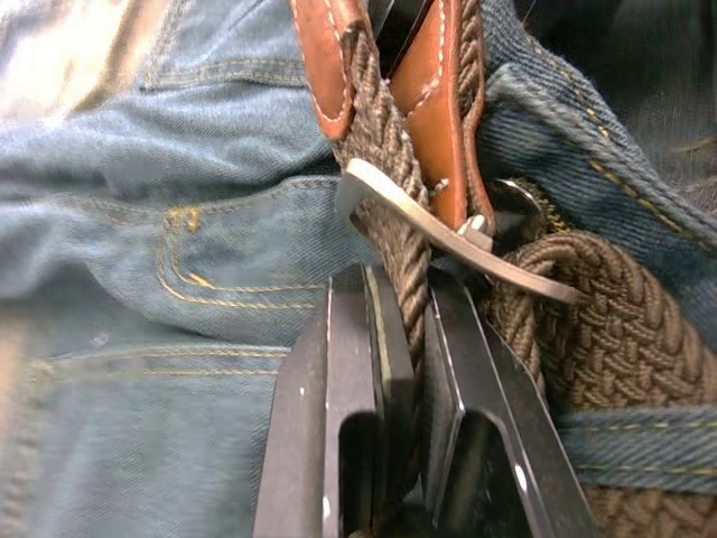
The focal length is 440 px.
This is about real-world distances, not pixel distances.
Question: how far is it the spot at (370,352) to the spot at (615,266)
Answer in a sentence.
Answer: The direct distance between the spot at (370,352) and the spot at (615,266) works out to 4.4 cm.

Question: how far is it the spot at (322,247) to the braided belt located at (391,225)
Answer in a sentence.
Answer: The direct distance between the spot at (322,247) and the braided belt located at (391,225) works out to 5.9 cm.

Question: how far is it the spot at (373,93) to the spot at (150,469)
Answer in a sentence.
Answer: The direct distance between the spot at (373,93) and the spot at (150,469) works out to 12.8 cm.

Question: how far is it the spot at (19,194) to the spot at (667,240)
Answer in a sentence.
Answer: The direct distance between the spot at (19,194) and the spot at (667,240) works out to 26.1 cm.

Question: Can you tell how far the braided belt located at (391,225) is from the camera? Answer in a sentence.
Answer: The estimated depth of the braided belt located at (391,225) from the camera is 7.9 cm.

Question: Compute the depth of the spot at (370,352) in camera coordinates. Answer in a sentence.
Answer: The z-distance from the camera to the spot at (370,352) is 6.3 cm.

